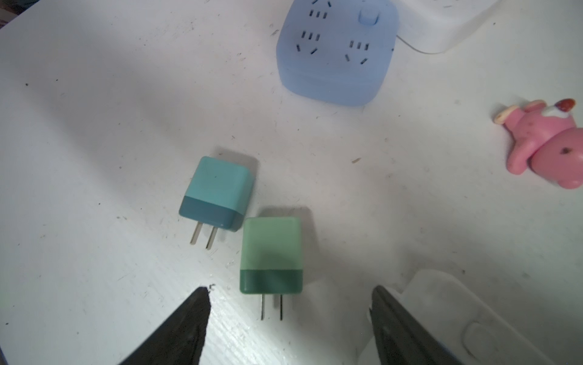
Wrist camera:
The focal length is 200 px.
If this picture were rotated 90 degrees counterclockwise, which of the green plug at pixel x=272, y=262 or the blue plug at pixel x=215, y=202 would be further left? the blue plug
If the photo were rotated 90 degrees clockwise, which would be further right: the blue plug at pixel x=215, y=202 or the green plug at pixel x=272, y=262? the blue plug
